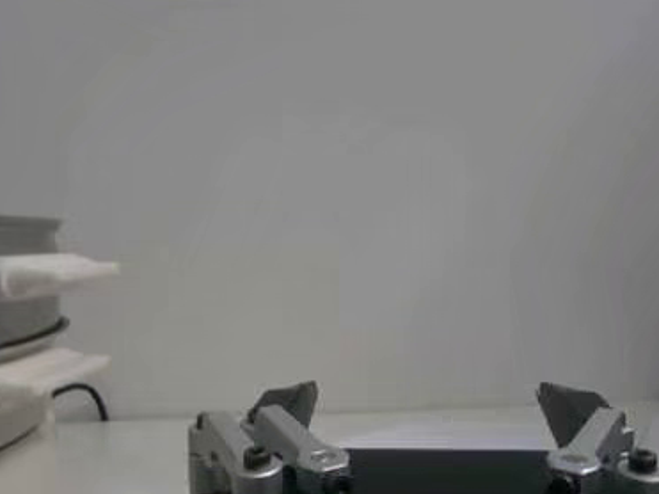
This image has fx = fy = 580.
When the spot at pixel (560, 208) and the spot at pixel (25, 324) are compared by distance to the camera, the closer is the spot at pixel (25, 324).
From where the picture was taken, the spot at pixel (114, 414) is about 0.698 meters away.
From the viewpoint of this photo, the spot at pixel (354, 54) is 0.656 meters away.
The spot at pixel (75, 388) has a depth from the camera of 0.701 meters.
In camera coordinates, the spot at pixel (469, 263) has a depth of 0.658 meters.
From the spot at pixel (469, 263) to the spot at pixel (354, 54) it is 0.270 meters.
